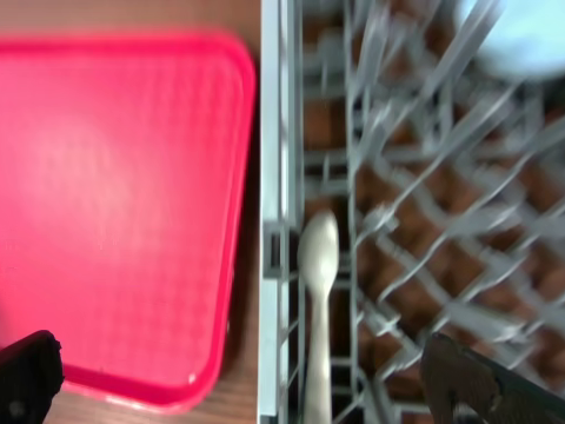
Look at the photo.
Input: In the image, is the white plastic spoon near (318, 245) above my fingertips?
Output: Yes.
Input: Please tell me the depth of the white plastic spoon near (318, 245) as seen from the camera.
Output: 25.0cm.
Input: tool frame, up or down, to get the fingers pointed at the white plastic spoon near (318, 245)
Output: Down.
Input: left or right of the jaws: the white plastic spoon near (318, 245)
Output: Right.
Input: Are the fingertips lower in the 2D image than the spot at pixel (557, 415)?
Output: No.
